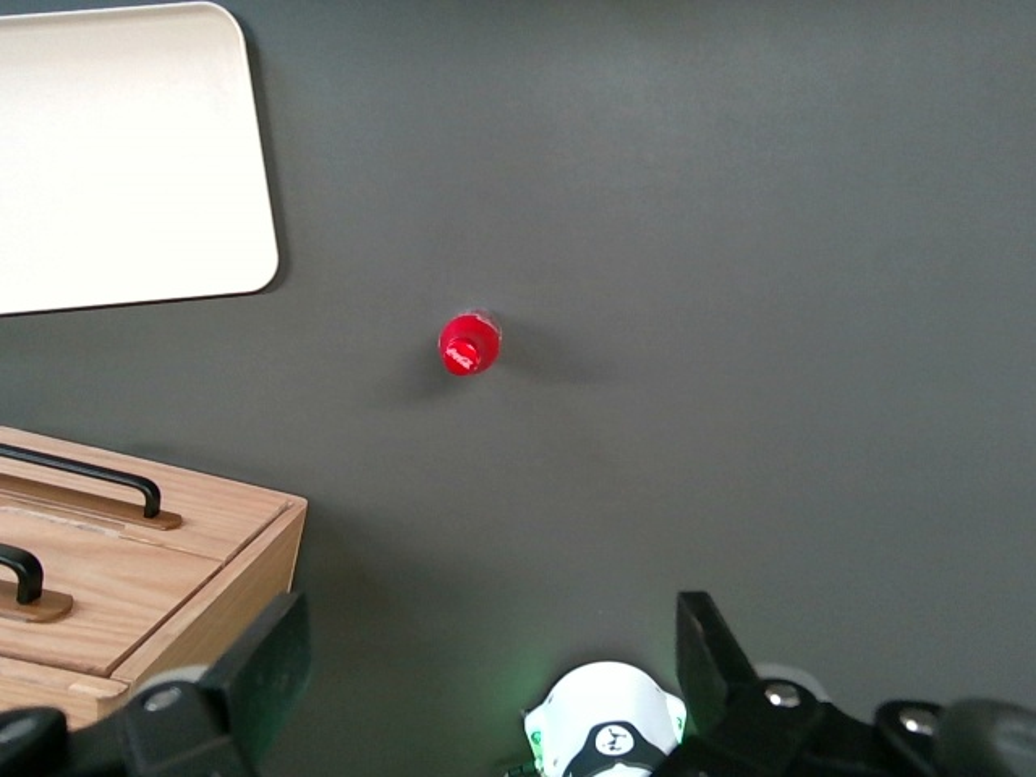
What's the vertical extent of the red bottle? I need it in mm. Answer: The red bottle rises 169 millimetres from the table.
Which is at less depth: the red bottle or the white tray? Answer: In this photo, of the red bottle and the white tray, the one closer to the camera is the red bottle.
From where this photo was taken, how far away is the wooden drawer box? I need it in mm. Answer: The picture puts the wooden drawer box at a depth of 439 millimetres.
